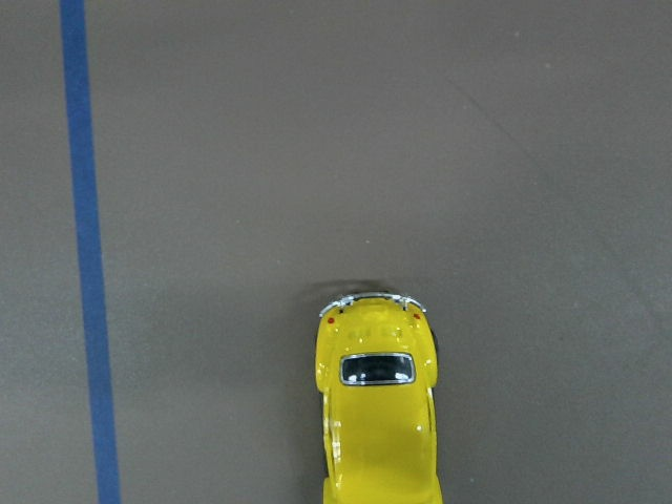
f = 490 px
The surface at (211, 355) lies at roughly 20.6 centimetres from the camera.
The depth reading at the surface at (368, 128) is 19.4 centimetres.
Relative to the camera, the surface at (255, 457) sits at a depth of 21.0 centimetres.
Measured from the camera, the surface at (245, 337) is 20.5 centimetres away.
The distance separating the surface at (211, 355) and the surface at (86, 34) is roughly 14.0 centimetres.
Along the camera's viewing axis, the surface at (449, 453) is 20.7 centimetres out.
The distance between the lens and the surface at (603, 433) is 20.3 centimetres.
